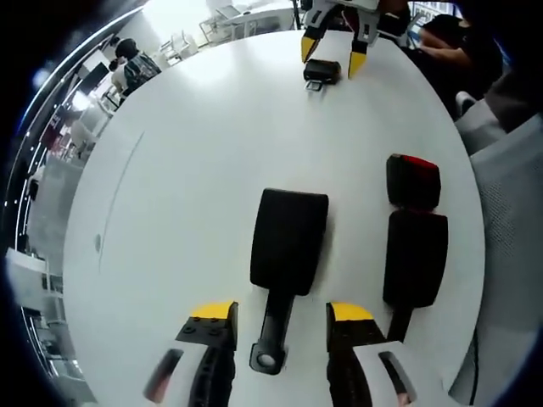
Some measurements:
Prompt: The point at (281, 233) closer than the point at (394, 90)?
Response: Yep

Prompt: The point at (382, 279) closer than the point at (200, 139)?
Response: Yep

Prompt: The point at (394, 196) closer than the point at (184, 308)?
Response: Yep

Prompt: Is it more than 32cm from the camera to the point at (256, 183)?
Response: Nope

